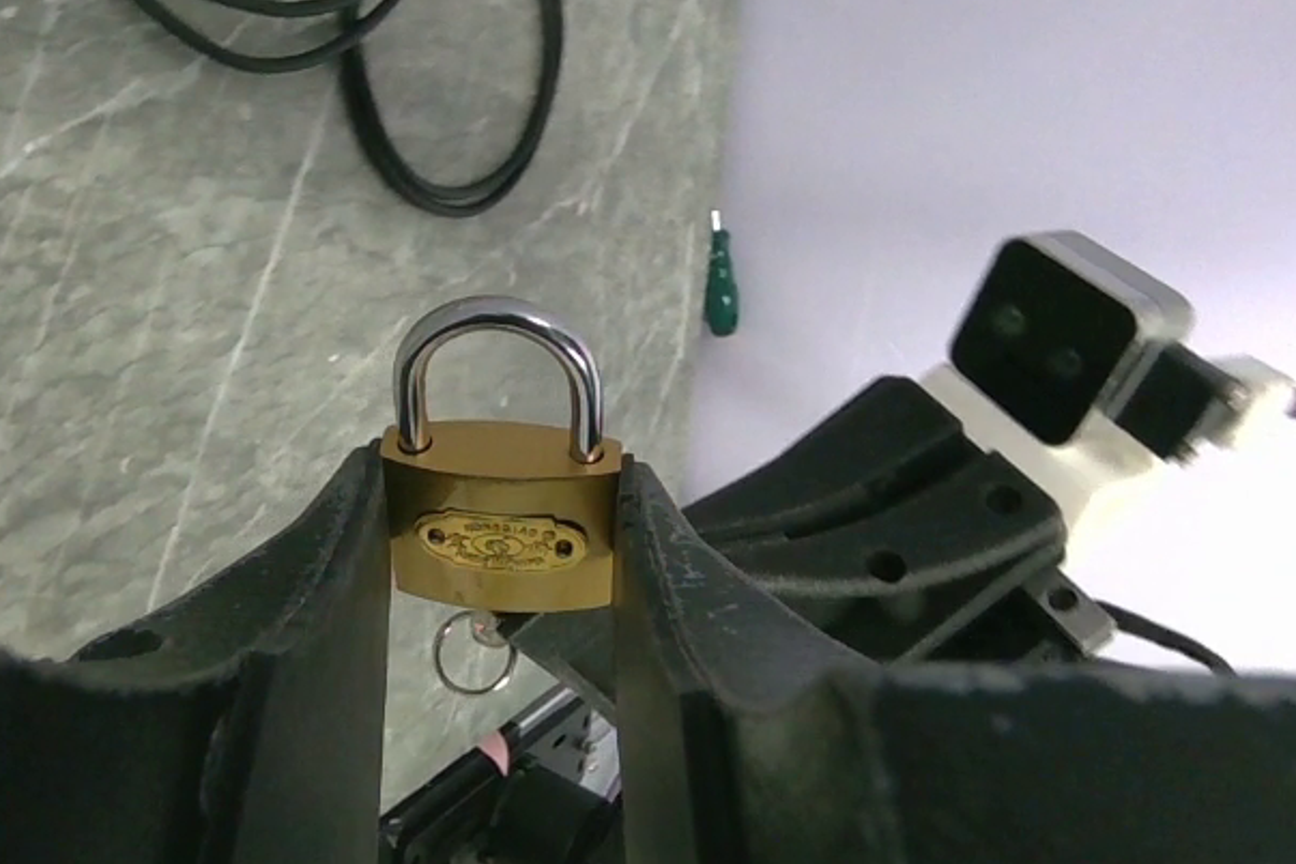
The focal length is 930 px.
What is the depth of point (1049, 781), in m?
0.032
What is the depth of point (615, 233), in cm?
57.7
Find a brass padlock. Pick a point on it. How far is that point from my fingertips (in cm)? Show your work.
Where the fingertips would meet: pixel (516, 476), depth ≈ 14.9 cm
Brass padlock: pixel (501, 488), depth ≈ 13.4 cm
Ahead = object depth - fingertip depth = 13.4 - 14.9 = -1.5 cm
Right of the fingertips ≈ -0.1 cm
Down from the fingertips ≈ 0.0 cm
Straight-line distance = √(ahead² + right² + down²) = √((-1.5)² + (-0.1)² + 0.0²) = 1.5 cm
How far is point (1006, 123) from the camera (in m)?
0.640
